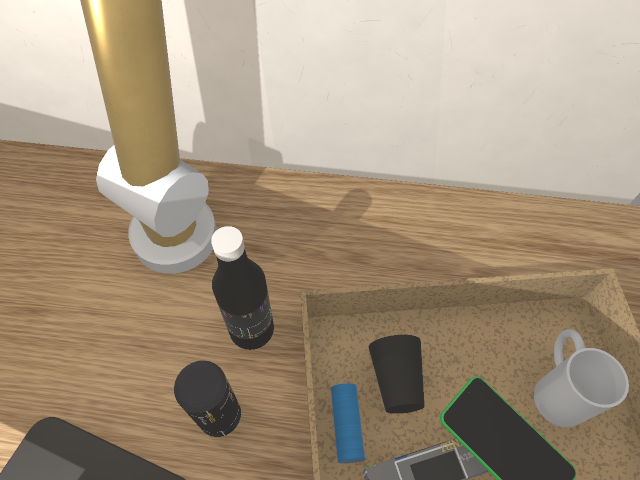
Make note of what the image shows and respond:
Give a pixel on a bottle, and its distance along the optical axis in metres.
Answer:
(241, 291), 0.559 metres

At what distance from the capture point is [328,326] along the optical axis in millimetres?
705

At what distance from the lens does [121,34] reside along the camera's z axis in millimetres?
474

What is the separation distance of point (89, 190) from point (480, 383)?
63.3 cm

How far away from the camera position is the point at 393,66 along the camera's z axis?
0.709m

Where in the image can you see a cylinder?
(347, 423)

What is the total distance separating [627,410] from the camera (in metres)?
0.652

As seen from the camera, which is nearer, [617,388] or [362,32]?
[617,388]

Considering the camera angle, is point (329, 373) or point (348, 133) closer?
point (329, 373)

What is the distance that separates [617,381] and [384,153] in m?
0.465

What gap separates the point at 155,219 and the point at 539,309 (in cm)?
51.8

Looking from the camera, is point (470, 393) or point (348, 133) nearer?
point (470, 393)

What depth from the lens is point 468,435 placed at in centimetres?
58.2

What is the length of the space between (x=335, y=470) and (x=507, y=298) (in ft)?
1.042

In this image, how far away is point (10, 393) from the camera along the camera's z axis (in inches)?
25.95

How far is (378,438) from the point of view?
63.2cm

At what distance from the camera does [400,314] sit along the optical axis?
0.715 m

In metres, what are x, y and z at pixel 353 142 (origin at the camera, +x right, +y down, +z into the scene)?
(0.054, -0.157, 0.848)

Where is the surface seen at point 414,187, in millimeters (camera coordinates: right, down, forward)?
(149, -83, 829)
